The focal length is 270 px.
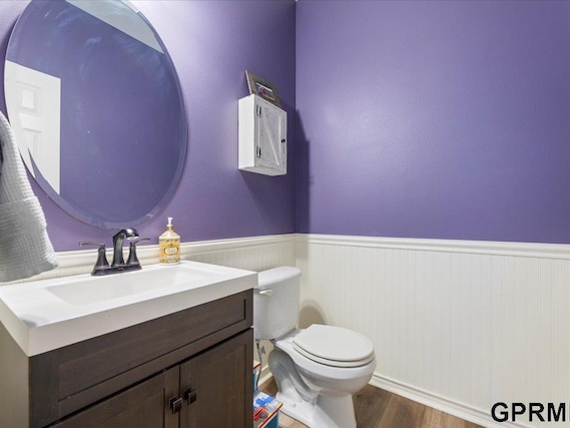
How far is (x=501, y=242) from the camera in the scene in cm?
139

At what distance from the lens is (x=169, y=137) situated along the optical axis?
128 cm

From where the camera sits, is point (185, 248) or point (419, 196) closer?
point (185, 248)

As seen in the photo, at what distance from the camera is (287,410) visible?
58.4 inches

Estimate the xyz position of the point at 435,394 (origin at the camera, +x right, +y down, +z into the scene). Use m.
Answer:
(0.86, 1.03, 1.55)

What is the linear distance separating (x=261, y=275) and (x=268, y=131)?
0.85m

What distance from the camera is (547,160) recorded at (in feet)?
4.25

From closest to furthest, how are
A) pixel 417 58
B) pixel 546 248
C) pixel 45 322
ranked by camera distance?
pixel 45 322 → pixel 546 248 → pixel 417 58

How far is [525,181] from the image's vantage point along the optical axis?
134 centimetres

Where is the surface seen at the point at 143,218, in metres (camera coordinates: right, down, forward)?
(-0.61, 0.02, 1.17)

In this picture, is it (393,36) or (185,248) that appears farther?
(393,36)

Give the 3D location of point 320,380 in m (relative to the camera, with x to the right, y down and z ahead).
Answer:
(0.16, 0.76, 1.24)

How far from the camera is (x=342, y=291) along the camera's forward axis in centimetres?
186

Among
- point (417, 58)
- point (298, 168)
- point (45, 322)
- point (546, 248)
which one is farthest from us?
point (298, 168)

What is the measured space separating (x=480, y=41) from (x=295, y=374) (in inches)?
81.2

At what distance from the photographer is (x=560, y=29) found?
49.8 inches

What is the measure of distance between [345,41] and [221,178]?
4.26 feet

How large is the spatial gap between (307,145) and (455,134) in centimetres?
95

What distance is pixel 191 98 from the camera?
1.37 metres

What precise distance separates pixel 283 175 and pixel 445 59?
1.18 m

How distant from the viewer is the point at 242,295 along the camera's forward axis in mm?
958

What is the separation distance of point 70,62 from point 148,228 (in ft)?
2.18
